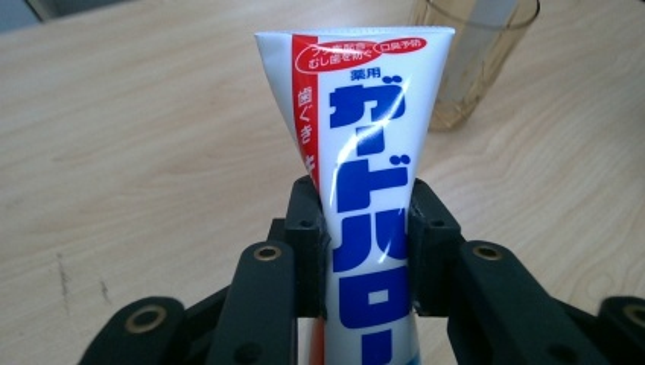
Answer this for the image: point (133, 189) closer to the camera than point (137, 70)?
yes
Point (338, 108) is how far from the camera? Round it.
~0.08 m
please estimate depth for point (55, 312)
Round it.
~0.19 m
